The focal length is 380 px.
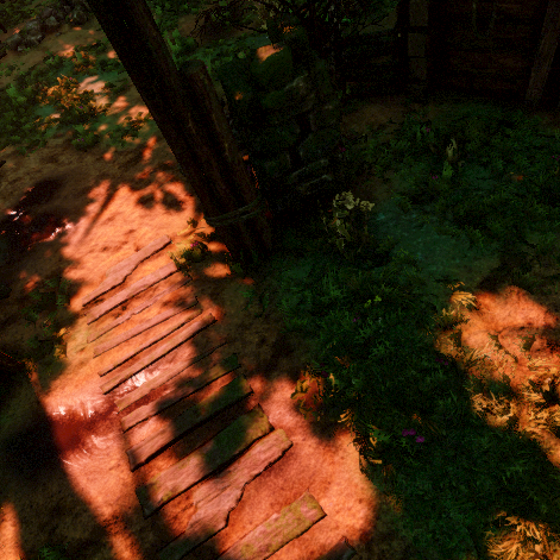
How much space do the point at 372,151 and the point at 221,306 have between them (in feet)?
10.9

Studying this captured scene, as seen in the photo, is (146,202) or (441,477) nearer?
(441,477)

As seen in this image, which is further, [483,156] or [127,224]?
[127,224]

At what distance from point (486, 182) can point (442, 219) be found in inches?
33.8

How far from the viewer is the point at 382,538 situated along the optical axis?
114 inches

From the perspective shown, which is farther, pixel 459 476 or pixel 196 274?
pixel 196 274

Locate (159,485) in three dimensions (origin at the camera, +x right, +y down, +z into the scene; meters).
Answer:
(-1.17, 2.04, 3.66)

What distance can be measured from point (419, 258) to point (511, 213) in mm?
1313

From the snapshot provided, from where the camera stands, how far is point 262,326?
453 cm

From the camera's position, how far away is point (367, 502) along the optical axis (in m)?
3.08

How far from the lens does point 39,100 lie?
10.5 m

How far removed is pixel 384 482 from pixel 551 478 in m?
1.30

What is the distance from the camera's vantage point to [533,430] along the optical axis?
9.64 feet

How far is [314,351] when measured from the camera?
402 cm

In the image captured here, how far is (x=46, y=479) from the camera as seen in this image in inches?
158

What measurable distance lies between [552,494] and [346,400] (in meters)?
1.79

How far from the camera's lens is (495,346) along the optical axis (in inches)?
138

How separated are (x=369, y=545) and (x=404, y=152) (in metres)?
5.12

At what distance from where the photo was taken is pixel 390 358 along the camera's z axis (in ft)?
11.8

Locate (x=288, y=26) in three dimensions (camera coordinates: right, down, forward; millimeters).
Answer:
(112, -2660, 4328)

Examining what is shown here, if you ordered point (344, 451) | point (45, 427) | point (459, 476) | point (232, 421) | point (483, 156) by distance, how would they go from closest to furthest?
1. point (459, 476)
2. point (344, 451)
3. point (232, 421)
4. point (45, 427)
5. point (483, 156)

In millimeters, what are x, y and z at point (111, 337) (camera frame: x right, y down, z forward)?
(-2194, 779, 5108)

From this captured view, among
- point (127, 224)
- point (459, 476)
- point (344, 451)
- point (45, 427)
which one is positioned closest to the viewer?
point (459, 476)
